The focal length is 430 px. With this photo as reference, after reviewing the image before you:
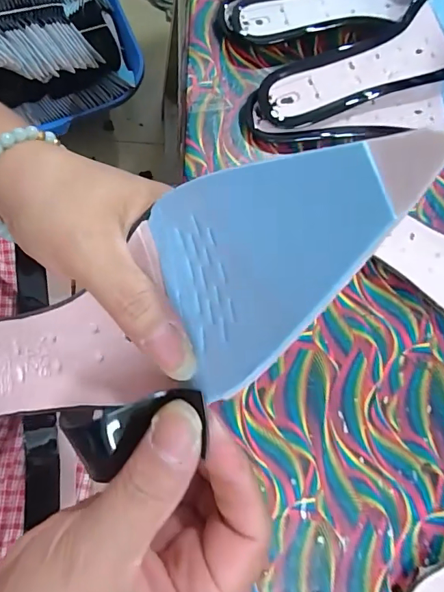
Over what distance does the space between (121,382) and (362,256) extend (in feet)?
0.395

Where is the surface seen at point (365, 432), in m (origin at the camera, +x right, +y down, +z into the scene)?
(0.087, 0.081, 0.332)

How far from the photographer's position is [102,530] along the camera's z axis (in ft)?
0.534

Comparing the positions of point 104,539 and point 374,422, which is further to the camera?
point 374,422

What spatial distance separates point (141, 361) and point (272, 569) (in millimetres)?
182

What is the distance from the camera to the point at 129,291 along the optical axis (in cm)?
16.8

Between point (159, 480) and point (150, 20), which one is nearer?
point (159, 480)

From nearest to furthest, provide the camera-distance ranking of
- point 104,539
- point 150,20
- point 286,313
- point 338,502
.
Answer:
point 286,313 < point 104,539 < point 338,502 < point 150,20

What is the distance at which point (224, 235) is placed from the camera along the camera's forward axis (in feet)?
0.499

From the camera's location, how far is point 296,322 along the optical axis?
136 mm

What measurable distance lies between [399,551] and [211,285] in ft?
0.800

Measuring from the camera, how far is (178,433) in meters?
0.166

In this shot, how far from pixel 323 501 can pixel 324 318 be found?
11.2 centimetres

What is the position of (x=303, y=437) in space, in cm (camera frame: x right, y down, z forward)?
(4.6, 8.5, 32.2)

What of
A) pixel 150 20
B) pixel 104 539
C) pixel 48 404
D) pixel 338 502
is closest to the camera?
pixel 104 539

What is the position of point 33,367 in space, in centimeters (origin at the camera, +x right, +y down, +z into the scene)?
(-9.3, 3.3, 20.8)

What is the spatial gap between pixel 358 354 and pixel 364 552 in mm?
114

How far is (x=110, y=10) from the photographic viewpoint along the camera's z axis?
905 mm

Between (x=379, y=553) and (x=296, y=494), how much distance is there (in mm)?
56

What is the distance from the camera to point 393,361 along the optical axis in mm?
341

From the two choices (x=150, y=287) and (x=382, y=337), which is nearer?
(x=150, y=287)

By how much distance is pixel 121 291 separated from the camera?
16.7 centimetres

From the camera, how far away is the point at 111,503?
0.541 feet
